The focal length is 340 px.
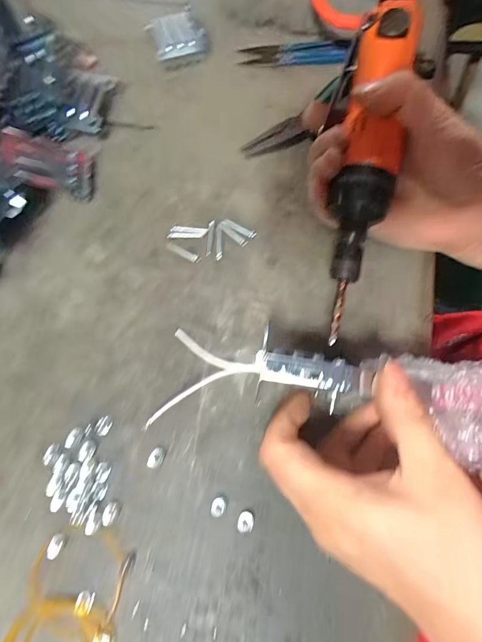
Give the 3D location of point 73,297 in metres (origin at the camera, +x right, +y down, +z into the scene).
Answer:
(-0.123, -0.018, 0.255)

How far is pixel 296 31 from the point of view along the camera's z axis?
32.0 cm

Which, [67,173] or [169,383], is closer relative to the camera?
[169,383]

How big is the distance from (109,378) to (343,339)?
0.165 metres

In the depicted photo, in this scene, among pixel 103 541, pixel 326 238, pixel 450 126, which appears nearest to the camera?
pixel 450 126

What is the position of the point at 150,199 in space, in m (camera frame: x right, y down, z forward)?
(-0.074, -0.101, 0.281)

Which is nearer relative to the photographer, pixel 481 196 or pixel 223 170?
pixel 481 196

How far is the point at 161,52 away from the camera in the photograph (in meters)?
0.305

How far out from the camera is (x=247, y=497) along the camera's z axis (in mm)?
213

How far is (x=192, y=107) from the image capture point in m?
0.305

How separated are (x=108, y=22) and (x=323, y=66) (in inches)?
8.44

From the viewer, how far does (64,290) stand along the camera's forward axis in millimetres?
256

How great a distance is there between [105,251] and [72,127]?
0.354 ft

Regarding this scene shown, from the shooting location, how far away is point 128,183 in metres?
0.282

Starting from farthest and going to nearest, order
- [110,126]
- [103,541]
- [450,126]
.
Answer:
1. [110,126]
2. [103,541]
3. [450,126]

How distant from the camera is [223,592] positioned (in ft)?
0.664

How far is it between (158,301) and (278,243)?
0.102 m

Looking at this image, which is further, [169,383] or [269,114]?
[269,114]

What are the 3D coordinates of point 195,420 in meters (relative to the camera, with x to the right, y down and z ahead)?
(-0.030, 0.065, 0.228)

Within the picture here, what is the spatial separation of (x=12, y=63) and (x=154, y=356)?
0.812ft

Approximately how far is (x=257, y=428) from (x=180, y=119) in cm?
26.8

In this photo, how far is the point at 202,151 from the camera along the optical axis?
29.0 cm

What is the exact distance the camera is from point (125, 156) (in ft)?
0.950
